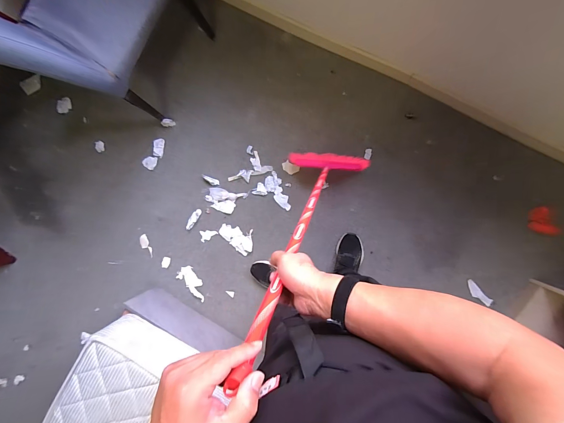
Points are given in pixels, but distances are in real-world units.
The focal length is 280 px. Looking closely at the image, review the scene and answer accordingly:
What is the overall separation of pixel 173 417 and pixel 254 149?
1.184 meters

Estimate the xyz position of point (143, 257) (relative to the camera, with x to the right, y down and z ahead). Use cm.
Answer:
(-71.4, 23.7, 144.4)

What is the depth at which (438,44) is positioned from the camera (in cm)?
150.0

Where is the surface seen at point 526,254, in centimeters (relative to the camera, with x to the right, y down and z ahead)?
(107.2, 18.7, 122.3)

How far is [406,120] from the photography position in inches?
49.17

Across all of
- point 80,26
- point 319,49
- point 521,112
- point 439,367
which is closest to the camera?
point 439,367

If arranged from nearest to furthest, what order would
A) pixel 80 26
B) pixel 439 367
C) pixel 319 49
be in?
pixel 439 367 < pixel 80 26 < pixel 319 49

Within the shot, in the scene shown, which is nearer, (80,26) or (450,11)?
(80,26)

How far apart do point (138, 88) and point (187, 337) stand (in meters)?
1.237

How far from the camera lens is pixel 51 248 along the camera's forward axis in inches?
59.52

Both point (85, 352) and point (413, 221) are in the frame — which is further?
point (413, 221)

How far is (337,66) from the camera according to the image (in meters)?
1.285

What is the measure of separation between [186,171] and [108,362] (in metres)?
0.854

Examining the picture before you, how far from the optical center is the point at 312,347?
1.190ft

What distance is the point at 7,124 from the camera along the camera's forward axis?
145.2 centimetres

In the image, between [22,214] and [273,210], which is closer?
[273,210]

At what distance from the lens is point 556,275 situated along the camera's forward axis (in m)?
1.227

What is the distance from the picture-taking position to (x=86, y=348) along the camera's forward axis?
1.024m

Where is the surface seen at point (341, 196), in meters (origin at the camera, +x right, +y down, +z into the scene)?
(0.278, -0.072, 1.307)

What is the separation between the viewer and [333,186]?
131.5cm

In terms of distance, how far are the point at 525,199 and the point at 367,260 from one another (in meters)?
0.711

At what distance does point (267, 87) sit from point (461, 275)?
4.128 feet

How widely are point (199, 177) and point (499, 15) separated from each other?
1.541m
